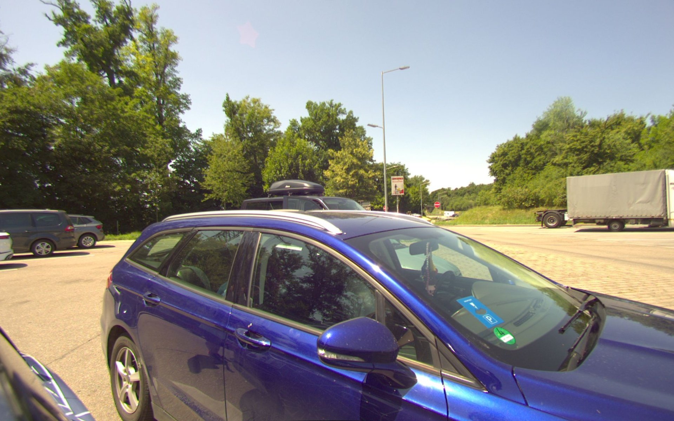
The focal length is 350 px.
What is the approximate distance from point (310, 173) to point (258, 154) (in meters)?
16.5

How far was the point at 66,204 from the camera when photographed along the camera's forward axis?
2565 centimetres

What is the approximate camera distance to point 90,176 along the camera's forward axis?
28.5m

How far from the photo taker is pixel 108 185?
80.7 feet

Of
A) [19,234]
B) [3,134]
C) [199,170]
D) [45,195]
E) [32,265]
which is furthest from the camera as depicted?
[199,170]

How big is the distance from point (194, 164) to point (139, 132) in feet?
34.3

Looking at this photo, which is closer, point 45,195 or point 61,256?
point 61,256

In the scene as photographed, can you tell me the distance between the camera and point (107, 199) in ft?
87.2

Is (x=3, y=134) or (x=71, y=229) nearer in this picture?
(x=71, y=229)

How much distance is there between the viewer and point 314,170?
3585cm

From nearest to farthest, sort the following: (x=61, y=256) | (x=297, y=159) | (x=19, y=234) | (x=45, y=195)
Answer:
(x=19, y=234), (x=61, y=256), (x=45, y=195), (x=297, y=159)

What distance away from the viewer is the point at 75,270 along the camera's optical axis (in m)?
9.66

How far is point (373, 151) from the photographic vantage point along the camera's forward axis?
2423cm

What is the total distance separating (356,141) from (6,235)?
1973cm

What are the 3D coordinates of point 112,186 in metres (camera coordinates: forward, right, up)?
(24.43, -15.27, 1.56)

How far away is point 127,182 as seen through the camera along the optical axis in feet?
92.5

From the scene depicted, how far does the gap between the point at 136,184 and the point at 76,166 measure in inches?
196

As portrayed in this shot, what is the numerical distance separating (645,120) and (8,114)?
58374 millimetres

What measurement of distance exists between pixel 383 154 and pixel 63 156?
2214 centimetres

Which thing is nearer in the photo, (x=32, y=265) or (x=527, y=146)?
(x=32, y=265)

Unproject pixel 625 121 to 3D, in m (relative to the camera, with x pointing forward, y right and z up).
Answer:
(39.96, 33.51, 9.70)

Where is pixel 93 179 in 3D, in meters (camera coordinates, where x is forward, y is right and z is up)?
(24.29, -16.51, 1.99)

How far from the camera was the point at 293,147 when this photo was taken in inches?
1468
